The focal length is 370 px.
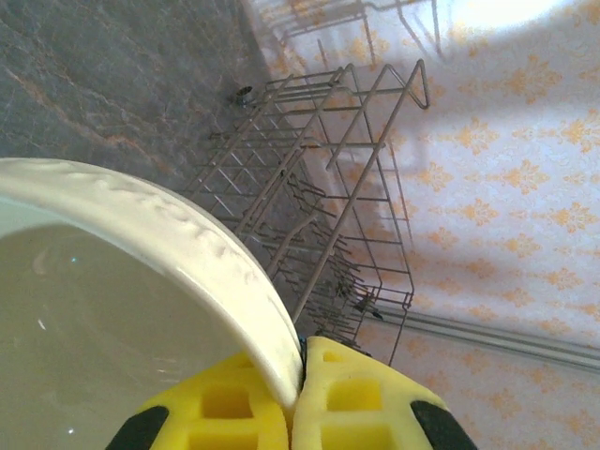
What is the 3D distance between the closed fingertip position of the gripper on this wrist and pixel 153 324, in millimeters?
56

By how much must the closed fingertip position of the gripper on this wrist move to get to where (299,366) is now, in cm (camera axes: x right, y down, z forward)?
(0.0, -0.5, -1.7)

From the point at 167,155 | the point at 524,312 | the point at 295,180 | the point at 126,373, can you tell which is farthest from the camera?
the point at 524,312

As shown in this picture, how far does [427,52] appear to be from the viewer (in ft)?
1.485

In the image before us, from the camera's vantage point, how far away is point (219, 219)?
1.635 ft

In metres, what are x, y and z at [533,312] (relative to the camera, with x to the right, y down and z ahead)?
(0.458, 0.167, 0.702)

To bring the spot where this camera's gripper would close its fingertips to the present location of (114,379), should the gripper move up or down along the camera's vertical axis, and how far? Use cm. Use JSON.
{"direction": "down", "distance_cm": 1.9}

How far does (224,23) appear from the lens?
479 mm

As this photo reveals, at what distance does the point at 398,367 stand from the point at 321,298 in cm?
25.9

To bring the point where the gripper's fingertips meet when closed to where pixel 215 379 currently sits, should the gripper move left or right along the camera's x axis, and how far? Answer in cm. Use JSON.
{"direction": "left", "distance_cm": 1.7}

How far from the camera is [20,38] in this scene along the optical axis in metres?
0.296

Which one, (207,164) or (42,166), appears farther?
(207,164)

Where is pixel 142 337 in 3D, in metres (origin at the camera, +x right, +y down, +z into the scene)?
(-0.052, 0.038, 0.124)

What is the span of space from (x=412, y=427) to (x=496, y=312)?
0.813 meters

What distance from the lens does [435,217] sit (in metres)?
0.642

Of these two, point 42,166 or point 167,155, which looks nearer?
point 42,166

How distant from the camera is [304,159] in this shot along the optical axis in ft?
2.202

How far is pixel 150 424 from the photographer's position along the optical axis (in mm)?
58

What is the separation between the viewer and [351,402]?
0.236 ft

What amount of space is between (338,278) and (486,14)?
55.5 centimetres

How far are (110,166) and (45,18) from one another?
13.2 cm

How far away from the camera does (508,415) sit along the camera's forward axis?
27.23 inches

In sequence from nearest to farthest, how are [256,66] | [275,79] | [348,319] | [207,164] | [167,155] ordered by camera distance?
[167,155] < [207,164] < [256,66] < [275,79] < [348,319]

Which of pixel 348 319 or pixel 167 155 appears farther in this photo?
pixel 348 319

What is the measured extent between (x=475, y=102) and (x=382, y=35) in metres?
0.147

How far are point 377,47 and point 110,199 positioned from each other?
1.604 feet

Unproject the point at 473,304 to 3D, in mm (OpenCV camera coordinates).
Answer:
(372, 163, 765)
